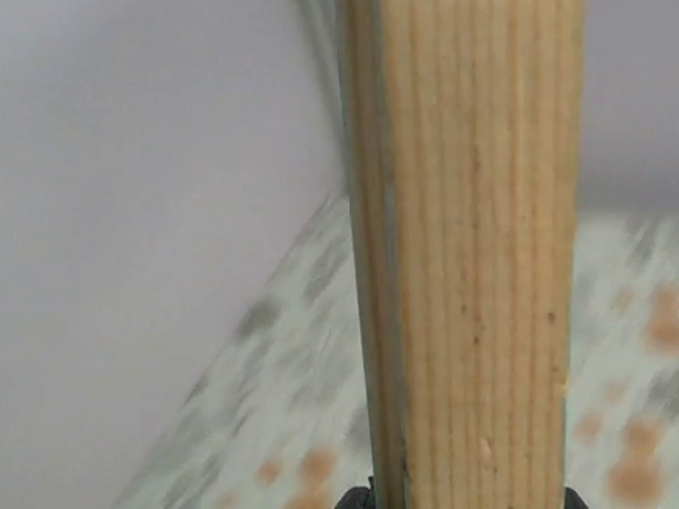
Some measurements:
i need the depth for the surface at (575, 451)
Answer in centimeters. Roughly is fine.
47 cm

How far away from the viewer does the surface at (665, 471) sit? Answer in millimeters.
434 mm

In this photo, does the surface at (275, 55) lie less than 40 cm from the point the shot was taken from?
no

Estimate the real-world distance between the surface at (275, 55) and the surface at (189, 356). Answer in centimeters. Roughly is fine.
30 cm

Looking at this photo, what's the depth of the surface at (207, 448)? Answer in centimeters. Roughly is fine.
57 cm

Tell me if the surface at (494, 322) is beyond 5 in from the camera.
no

